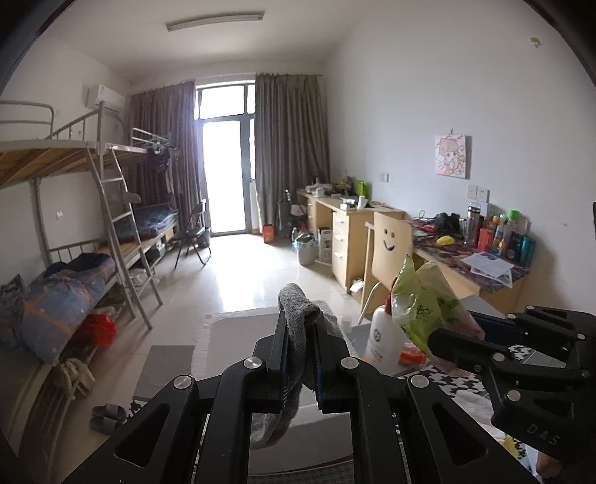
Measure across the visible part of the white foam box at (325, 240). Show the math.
True size: about 36.5 cm
Edge pixels: (325, 228), (325, 262)
Size in pixels = 262 - 228 = 34 px
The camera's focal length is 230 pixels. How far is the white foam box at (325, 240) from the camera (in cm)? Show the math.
Depth = focal length * true size / size in pixels = 230 * 36.5 / 34 = 246.9 cm
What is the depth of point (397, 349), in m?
0.30
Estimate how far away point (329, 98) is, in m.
2.87
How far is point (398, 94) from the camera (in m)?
1.46
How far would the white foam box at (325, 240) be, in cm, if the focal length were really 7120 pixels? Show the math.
Depth = focal length * true size / size in pixels = 7120 * 36.5 / 34 = 7643.5 cm
